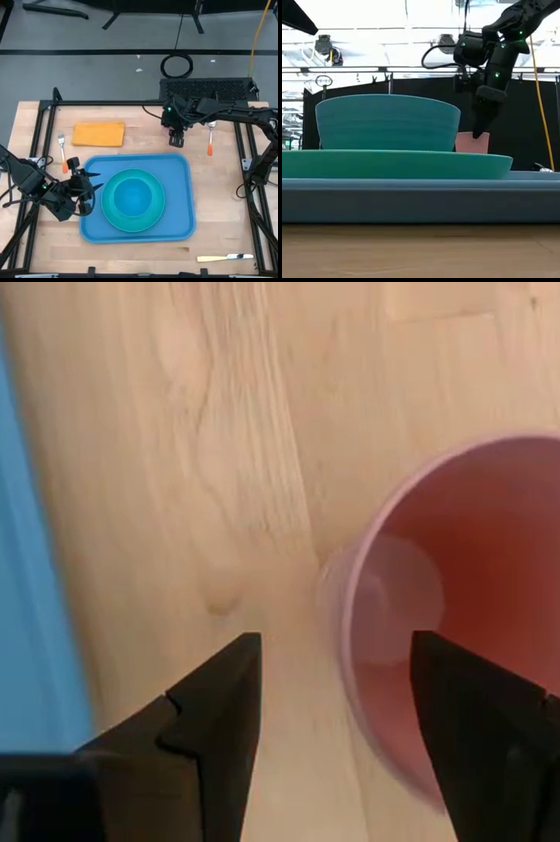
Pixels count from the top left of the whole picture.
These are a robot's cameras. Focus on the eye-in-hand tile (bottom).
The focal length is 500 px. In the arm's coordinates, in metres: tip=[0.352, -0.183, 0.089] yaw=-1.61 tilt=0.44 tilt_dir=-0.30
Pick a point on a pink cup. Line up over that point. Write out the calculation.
Pink cup: pixel (548, 595)
Going straight down, the gripper lands at: (284, 625)
Error right in the picture ~ 0.070 m
Error up in the picture ~ 0.012 m
Picture right, in the arm's axes = (cos(yaw), sin(yaw)) = (cos(-1.61), sin(-1.61)) = (-0.039, -0.999)
Picture up, in the arm's axes = (-sin(yaw), cos(yaw)) = (0.999, -0.039)
Move = error right * picture right + error up * picture up = 0.070 * (-0.039, -0.999) + 0.012 * (0.999, -0.039) = (0.009, -0.070) m
Goal = tip + move = (0.352, -0.183) + (0.009, -0.070) = (0.361, -0.253) m
Length of the move = sqrt(0.009**2 + (-0.070)**2) = 0.071 m
Already lined up (within 0.02 m)? 0.071 >= 0.02, so no
